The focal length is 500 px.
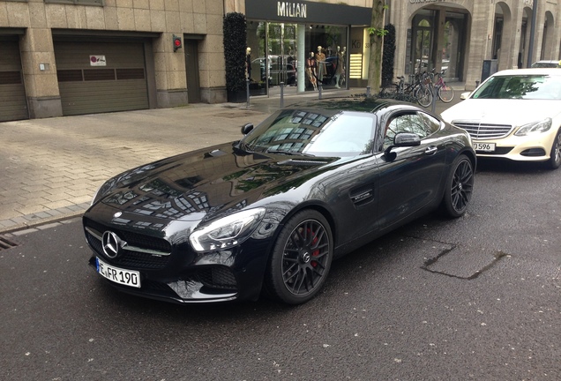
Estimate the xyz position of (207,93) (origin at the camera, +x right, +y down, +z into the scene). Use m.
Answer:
(-2.70, -3.62, 18.64)

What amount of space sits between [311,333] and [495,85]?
8.12 meters

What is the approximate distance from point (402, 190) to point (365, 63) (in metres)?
21.4

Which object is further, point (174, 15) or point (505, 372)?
point (174, 15)

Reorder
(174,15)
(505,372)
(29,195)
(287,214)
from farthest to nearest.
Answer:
(174,15) > (29,195) > (287,214) > (505,372)

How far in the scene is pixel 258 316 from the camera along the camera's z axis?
3686 mm

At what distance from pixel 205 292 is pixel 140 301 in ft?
2.54

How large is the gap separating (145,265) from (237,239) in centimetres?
68

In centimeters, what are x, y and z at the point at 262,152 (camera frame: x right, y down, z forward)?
(-18, -37, 486)

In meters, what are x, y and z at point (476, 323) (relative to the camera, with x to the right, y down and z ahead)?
(1.39, 0.94, 3.56)

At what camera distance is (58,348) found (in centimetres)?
330

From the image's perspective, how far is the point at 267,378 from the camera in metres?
2.96

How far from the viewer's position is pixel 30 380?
2.97 meters

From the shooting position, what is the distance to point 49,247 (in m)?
5.20

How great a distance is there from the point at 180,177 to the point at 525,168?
6588 mm

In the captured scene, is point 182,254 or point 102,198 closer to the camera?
point 182,254

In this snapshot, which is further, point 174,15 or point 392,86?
point 392,86

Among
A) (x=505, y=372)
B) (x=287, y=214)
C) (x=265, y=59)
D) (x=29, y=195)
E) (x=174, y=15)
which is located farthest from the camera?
(x=265, y=59)

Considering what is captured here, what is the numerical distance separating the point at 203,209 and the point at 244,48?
1628 cm

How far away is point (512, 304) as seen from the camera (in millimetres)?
3826

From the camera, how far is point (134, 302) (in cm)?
390

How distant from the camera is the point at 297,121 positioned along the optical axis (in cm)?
514

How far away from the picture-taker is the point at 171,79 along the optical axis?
56.9 ft
